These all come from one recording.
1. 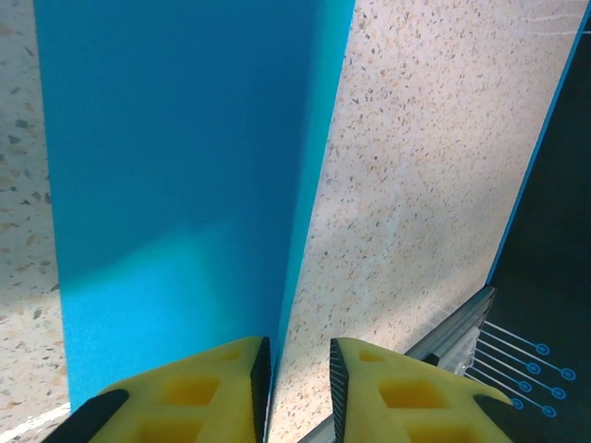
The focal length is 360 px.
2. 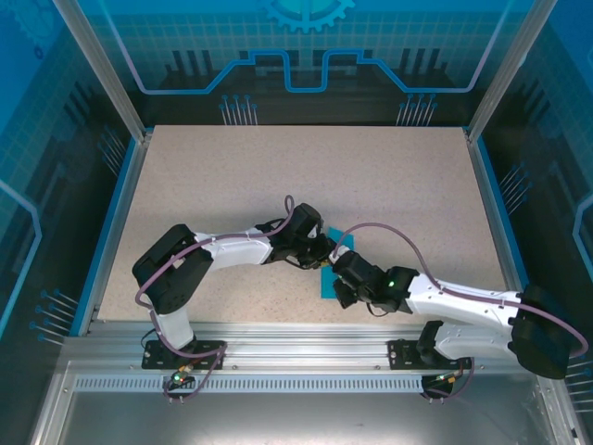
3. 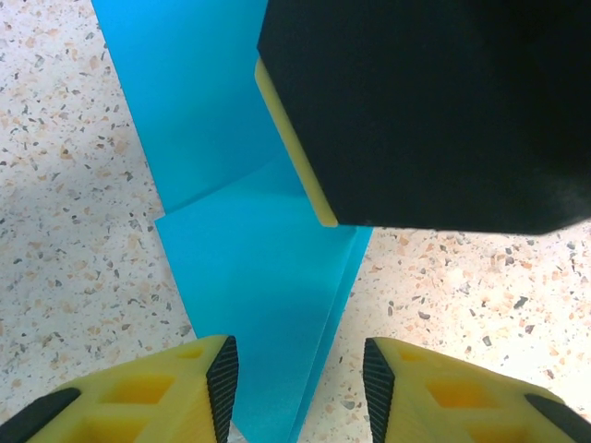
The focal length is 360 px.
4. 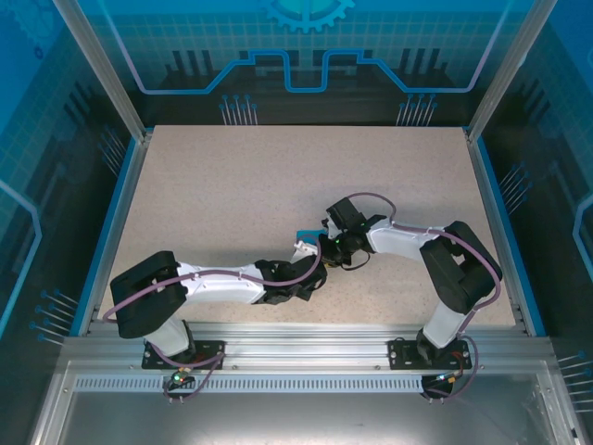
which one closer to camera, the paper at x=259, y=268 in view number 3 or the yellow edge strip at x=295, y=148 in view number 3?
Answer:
The yellow edge strip
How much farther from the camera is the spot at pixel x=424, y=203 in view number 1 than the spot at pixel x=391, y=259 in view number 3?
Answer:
13.2 centimeters
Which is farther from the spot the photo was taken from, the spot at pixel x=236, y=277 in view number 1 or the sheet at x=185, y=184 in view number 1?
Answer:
The spot at pixel x=236, y=277 in view number 1
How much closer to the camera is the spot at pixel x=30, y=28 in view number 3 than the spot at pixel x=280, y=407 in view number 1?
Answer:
7.1 centimeters
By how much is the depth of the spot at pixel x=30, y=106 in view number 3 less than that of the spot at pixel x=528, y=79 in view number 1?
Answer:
20.1 centimeters
